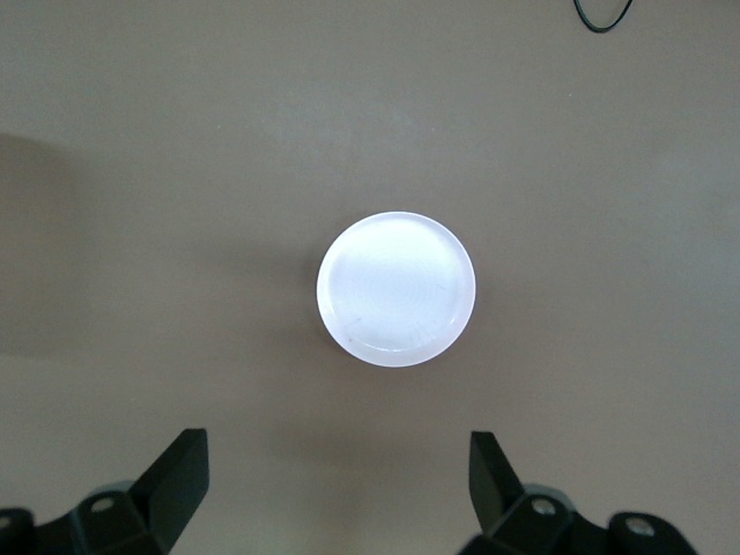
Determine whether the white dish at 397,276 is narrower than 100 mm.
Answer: No.
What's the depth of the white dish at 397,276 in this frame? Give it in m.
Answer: About 0.532 m.
